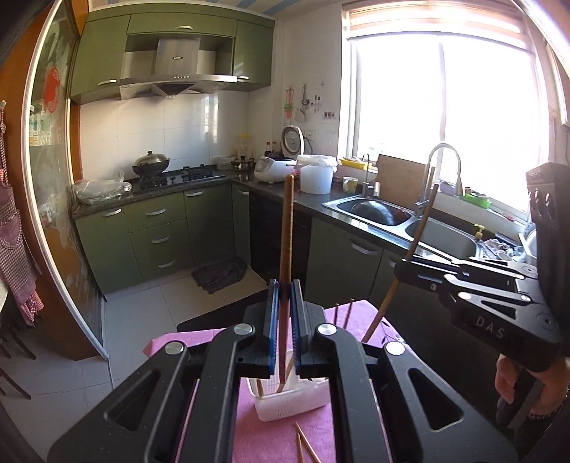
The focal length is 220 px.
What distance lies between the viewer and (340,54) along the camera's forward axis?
1161 millimetres

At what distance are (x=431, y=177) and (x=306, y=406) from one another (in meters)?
1.229

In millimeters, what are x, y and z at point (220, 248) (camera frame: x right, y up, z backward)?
(-544, -133, -1853)

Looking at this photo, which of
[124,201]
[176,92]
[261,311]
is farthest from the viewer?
[176,92]

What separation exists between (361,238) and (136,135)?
6.297 ft

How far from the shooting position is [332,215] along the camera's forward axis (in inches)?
37.87

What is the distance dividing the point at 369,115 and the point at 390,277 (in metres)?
1.171

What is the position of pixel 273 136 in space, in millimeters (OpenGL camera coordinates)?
(-90, 885, -1861)

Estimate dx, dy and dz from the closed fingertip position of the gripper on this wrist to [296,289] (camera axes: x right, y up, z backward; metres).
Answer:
(0.007, 0.006, 0.019)

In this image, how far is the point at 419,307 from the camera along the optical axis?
2.238 feet

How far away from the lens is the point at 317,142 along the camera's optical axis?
1.596 metres

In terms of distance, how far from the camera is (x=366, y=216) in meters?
1.006

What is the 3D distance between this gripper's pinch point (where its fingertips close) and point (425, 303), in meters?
0.782

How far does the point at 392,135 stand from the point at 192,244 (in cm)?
170.2

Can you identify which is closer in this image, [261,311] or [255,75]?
[261,311]

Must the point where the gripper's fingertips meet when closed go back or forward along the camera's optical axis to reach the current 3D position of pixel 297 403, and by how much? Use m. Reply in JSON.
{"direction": "forward", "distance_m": 0.118}

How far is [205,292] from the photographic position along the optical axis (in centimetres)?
160.1

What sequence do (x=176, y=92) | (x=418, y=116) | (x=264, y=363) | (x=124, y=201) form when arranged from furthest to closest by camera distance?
1. (x=176, y=92)
2. (x=124, y=201)
3. (x=418, y=116)
4. (x=264, y=363)

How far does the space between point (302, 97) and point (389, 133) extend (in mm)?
773

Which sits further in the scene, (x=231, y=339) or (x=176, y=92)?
(x=176, y=92)

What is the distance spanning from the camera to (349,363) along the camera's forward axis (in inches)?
2.39

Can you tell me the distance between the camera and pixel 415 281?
136mm

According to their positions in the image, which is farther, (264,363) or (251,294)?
(251,294)

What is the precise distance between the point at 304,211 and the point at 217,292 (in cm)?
99.3

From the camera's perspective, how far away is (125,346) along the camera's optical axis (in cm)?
100.5

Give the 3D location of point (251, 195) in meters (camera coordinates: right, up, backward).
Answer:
(-0.212, 0.258, -1.466)

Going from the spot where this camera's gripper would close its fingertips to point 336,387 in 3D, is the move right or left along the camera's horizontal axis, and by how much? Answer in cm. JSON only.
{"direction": "right", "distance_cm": 1.8}
